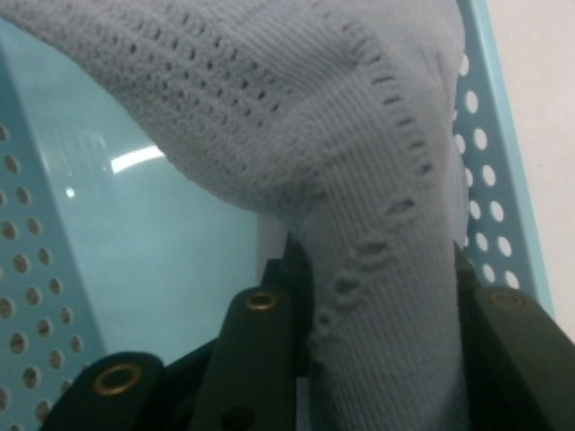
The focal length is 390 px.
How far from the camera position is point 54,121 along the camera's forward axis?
207 mm

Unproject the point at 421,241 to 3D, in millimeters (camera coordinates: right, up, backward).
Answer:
(24, -5, -68)

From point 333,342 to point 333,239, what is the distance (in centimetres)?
1.9

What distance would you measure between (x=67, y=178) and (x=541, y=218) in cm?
27.0

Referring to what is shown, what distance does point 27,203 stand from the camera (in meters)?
0.19

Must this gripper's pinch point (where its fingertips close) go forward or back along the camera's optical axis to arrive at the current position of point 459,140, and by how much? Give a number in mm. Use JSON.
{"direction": "forward", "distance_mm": 48}

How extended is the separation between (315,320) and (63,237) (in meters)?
0.18

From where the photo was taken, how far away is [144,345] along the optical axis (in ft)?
0.71

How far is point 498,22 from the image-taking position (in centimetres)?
21.4

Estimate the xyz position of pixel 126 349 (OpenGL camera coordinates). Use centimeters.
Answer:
(-8.6, -7.2, -21.8)

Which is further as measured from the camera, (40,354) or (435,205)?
(40,354)

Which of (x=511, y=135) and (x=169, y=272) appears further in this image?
(x=169, y=272)

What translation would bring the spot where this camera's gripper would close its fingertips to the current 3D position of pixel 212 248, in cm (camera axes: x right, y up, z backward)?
(-6.0, -1.0, -10.3)

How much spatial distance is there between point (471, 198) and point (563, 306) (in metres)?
0.13

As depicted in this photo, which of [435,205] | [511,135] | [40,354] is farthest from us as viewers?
[40,354]

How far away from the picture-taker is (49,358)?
17.7 cm

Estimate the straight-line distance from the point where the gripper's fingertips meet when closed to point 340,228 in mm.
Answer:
44

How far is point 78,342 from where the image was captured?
0.20m

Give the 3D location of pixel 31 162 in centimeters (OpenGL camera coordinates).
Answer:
(-12.4, 2.6, -20.1)

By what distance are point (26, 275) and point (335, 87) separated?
168mm

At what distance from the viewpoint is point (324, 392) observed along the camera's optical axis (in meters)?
0.07

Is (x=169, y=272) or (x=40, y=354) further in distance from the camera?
(x=169, y=272)

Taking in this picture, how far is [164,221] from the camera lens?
0.21m

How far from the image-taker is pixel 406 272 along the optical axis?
6.7cm

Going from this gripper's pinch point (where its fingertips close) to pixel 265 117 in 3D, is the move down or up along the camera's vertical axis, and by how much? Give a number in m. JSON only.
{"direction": "up", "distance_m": 0.026}

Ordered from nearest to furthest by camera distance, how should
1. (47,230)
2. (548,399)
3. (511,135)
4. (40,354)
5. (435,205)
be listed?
(548,399) → (435,205) → (511,135) → (40,354) → (47,230)
